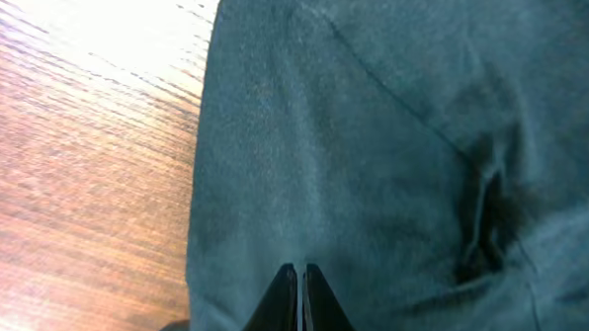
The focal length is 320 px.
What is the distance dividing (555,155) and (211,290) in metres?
0.14

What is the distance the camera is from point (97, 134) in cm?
11.4

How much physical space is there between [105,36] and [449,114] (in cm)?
12.0

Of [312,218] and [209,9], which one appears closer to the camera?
[209,9]

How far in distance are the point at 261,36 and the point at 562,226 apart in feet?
0.45

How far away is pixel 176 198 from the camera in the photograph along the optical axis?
122mm

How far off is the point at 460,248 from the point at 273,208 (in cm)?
7.9

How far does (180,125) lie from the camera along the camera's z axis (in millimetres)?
114

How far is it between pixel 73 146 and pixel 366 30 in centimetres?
10.9

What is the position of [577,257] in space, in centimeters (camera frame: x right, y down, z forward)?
(12.2, 4.0, 13.4)

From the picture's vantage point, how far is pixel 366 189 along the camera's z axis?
0.12 metres

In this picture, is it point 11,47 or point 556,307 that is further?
point 556,307

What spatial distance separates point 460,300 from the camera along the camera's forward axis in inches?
5.44

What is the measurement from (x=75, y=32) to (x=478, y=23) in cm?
13.2

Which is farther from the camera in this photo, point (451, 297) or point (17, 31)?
point (451, 297)

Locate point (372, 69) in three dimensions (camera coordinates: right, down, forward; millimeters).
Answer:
(26, -33, 109)

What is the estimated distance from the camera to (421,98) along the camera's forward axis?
4.41 inches

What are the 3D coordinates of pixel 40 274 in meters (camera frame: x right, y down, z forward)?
(-0.103, 0.044, 0.130)

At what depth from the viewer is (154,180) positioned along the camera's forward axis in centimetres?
12.0

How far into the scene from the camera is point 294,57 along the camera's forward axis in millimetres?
107

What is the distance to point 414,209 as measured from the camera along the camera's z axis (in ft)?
0.41
